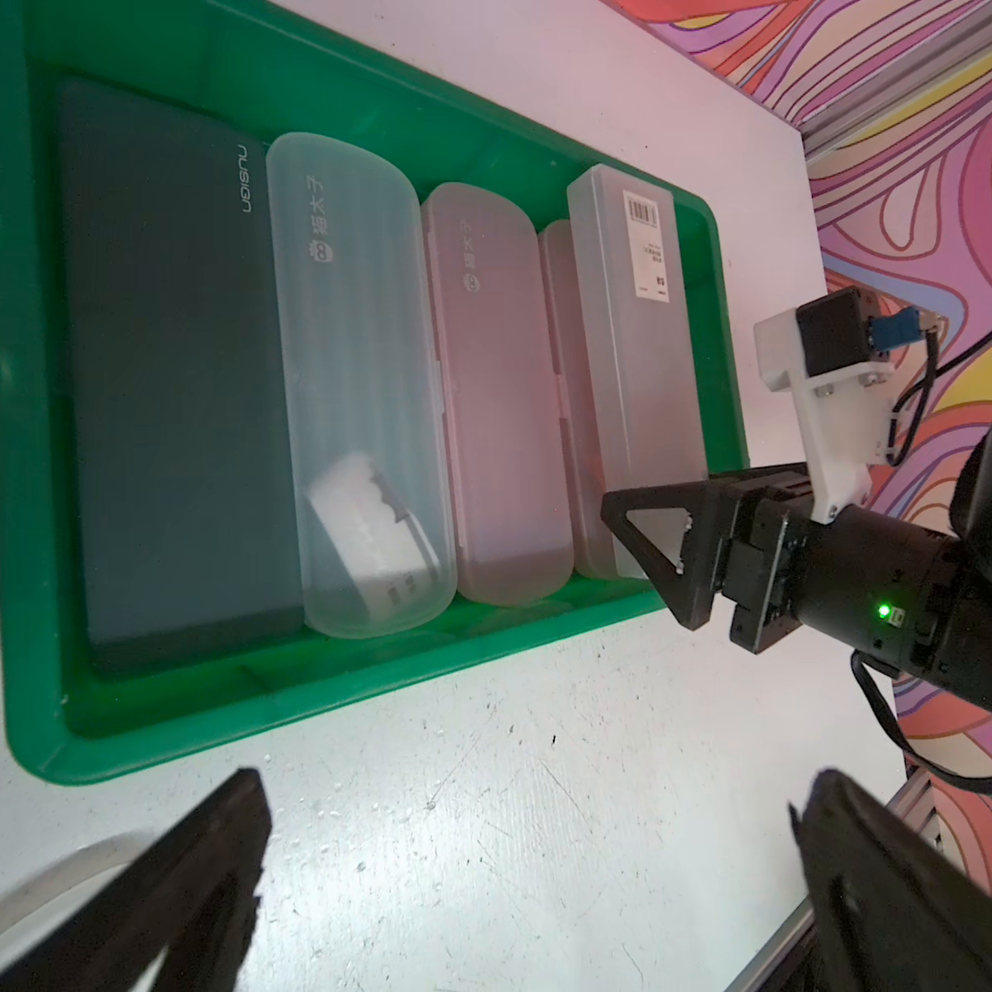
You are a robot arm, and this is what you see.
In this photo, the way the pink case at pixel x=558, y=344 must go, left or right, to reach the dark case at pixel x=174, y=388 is left.
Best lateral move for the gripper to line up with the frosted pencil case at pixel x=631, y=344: right.
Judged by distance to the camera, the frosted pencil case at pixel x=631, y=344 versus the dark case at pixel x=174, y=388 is farther.
